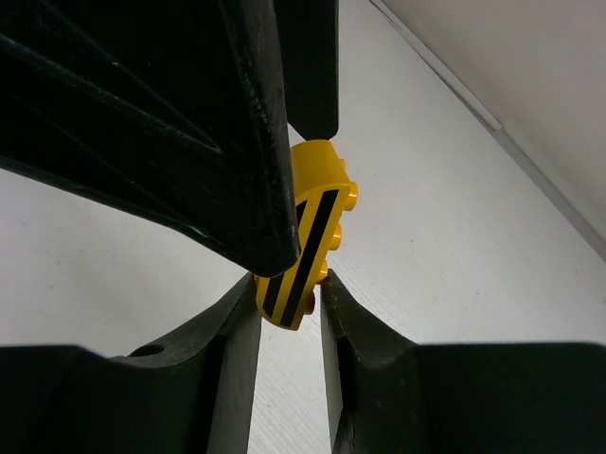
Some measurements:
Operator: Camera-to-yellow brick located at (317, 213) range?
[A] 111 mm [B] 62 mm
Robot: A
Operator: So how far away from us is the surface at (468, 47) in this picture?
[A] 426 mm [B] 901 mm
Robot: A
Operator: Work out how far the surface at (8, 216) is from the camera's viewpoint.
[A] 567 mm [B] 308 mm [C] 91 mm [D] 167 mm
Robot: B
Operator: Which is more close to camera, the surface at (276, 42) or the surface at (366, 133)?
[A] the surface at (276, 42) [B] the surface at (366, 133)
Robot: A
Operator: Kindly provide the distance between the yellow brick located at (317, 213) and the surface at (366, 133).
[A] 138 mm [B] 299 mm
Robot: B
